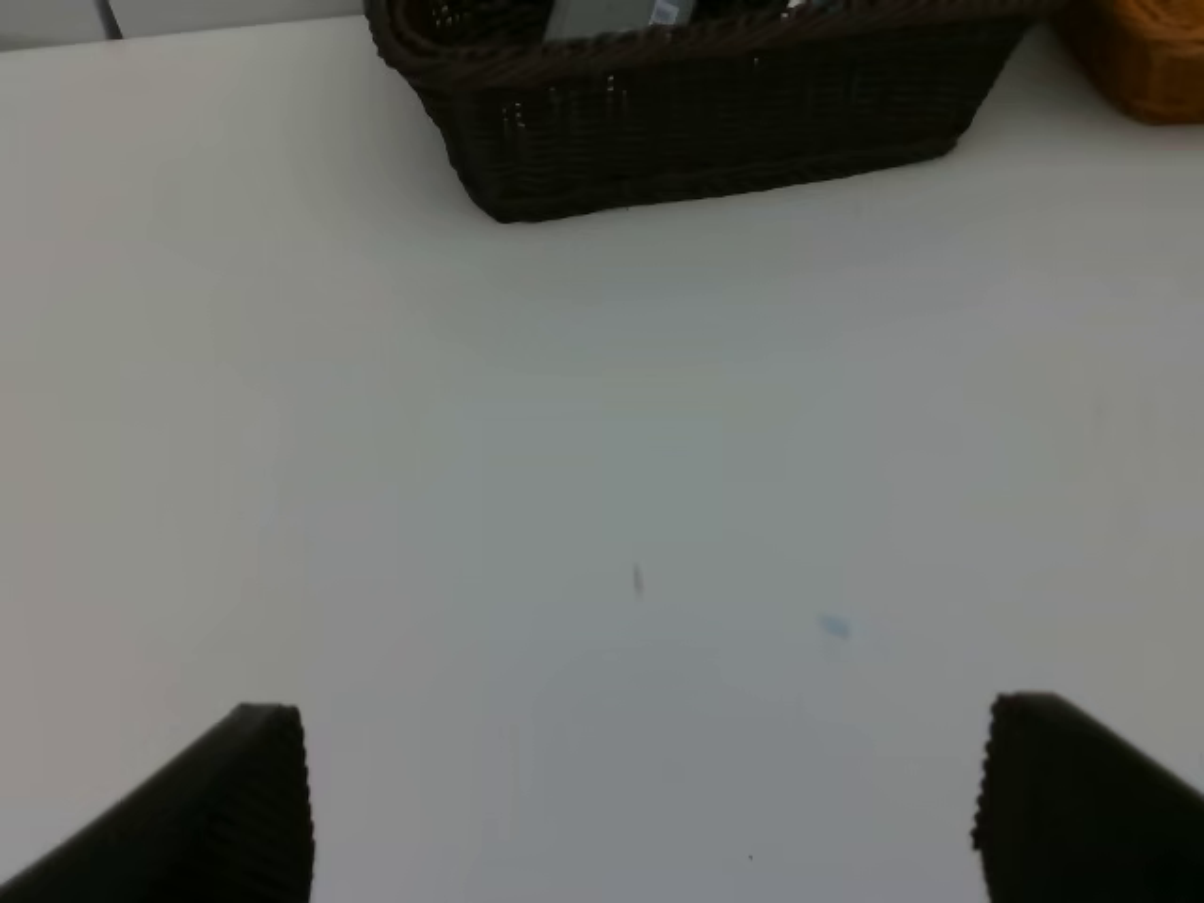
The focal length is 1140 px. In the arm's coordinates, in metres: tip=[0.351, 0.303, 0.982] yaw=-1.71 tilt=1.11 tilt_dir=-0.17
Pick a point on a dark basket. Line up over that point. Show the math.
Dark basket: pixel (715, 113)
Going straight down, the gripper lands: below the picture
Offset right in the picture: about 0.056 m
Offset up in the picture: about 0.397 m
Picture right, in the arm's axes = (cos(yaw), sin(yaw)) = (cos(-1.71), sin(-1.71)) = (-0.139, -0.990)
Picture up, in the arm's axes = (-sin(yaw), cos(yaw)) = (0.990, -0.139)
Move = offset right * picture right + offset up * picture up = 0.056 * (-0.139, -0.990) + 0.397 * (0.990, -0.139) = (0.385, -0.111) m
New position = tip + move = (0.351, 0.303) + (0.385, -0.111) = (0.736, 0.192) m
Distance to move = sqrt(0.385^2 + (-0.111)^2) = 0.401 m
Lined up to begin with (within 0.02 m)? 0.401 >= 0.02, so no
